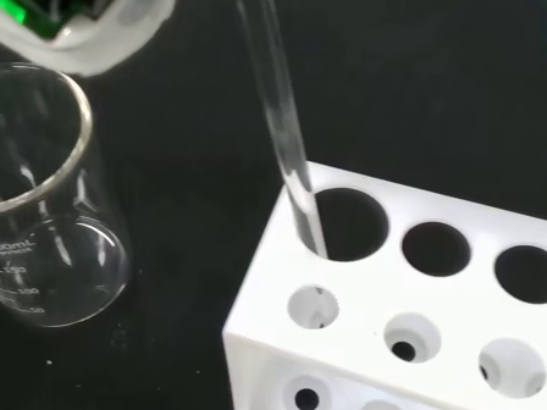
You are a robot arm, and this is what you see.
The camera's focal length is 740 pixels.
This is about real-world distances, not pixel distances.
As the crow flies, the spot at <346, 276> to the spot at <528, 391> is 6.0cm.
Comparing the spot at <528, 391> with the spot at <149, 265>, the nearer to the camera is the spot at <528, 391>.
When the spot at <309, 389> and the spot at <341, 342> are compared by distance to the camera, the closer is the spot at <341, 342>.
Comparing the spot at <346, 276> and the spot at <17, 381>, the smaller distance from the camera belongs to the spot at <346, 276>.
The spot at <517, 68> is at a depth of 39.4cm.
